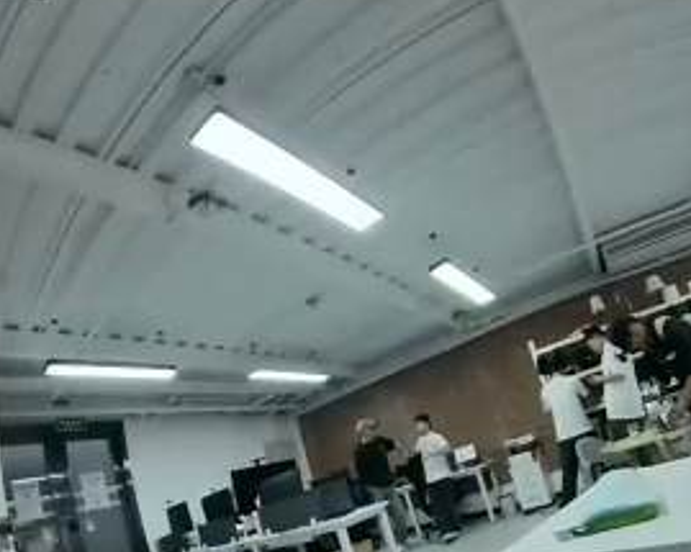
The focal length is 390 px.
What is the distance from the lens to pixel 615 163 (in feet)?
9.51

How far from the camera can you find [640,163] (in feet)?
9.54

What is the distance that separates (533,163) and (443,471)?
3.42 m

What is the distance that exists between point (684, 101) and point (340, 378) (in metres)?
5.45

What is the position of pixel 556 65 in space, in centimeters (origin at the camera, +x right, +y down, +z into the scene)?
(112.3, -133.7, 212.9)

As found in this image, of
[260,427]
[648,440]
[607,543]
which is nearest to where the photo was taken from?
[607,543]

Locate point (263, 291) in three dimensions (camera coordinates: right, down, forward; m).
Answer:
(-0.764, 0.129, 3.846)

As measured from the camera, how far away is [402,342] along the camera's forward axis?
5755 mm

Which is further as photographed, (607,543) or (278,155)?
(278,155)

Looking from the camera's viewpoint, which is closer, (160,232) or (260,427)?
(160,232)

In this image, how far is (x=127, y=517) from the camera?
435.1cm

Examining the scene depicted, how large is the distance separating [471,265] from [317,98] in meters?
2.61

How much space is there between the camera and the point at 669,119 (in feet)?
8.03

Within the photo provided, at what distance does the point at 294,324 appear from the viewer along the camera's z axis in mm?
4634

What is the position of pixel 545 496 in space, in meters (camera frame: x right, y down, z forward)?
(2.228, 2.465, 3.535)

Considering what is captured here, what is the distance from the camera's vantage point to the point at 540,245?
4001 millimetres

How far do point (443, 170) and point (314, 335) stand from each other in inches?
110.79

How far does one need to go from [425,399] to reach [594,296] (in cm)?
275.3

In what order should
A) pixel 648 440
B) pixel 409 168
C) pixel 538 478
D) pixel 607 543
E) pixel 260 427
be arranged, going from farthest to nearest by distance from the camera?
pixel 260 427 → pixel 538 478 → pixel 409 168 → pixel 648 440 → pixel 607 543

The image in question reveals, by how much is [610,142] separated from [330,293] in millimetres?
2903

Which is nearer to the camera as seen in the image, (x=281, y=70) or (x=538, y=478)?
(x=281, y=70)

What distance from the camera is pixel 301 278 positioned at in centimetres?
382.7

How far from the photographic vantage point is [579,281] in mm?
4497
